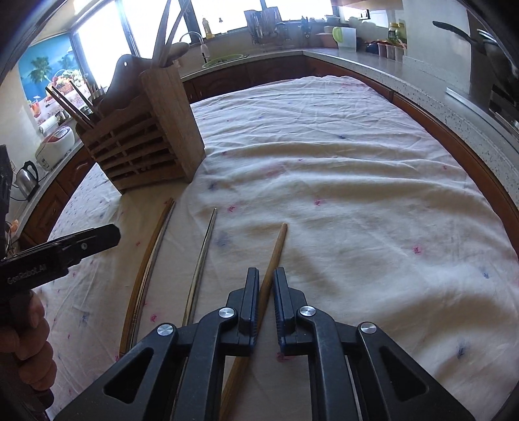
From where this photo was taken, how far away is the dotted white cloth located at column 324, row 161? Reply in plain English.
Approximately 189mm.
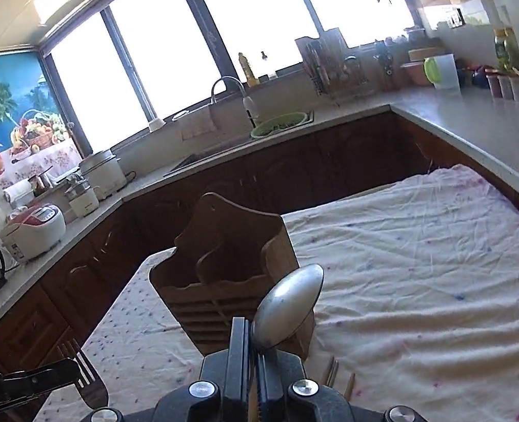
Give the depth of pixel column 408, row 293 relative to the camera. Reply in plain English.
336mm from the camera.
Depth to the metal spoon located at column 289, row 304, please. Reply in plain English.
It's roughly 101mm from the lens.
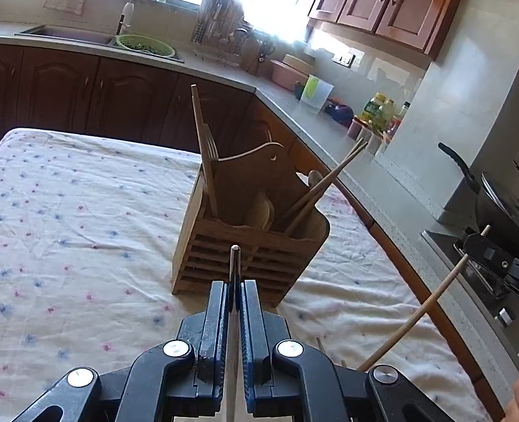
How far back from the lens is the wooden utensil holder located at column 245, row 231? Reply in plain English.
Close to 307mm.
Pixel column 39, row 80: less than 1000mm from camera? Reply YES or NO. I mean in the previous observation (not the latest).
NO.
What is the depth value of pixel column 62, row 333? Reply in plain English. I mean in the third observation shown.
Roughly 235mm from the viewpoint.
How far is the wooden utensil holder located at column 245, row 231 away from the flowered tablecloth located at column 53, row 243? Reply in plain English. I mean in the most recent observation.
Best guess: 231mm.
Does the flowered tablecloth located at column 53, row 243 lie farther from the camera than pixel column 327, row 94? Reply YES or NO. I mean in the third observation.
NO.
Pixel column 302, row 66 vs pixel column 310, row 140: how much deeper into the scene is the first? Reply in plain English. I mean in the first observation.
The gap is 698mm.
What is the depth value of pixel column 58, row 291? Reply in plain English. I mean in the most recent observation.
The camera is 267mm from pixel column 58, row 291.
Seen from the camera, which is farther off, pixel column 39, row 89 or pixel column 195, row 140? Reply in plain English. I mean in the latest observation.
The farther one is pixel column 195, row 140.
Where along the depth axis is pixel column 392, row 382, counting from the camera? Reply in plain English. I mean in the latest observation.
I'd estimate 62mm.
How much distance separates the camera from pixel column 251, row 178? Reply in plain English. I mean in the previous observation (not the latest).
It's 1452mm away.
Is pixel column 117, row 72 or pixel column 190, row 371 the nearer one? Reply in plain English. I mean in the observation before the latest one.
It looks like pixel column 190, row 371 is nearer.
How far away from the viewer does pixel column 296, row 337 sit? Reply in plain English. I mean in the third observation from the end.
The camera is 67mm from pixel column 296, row 337.
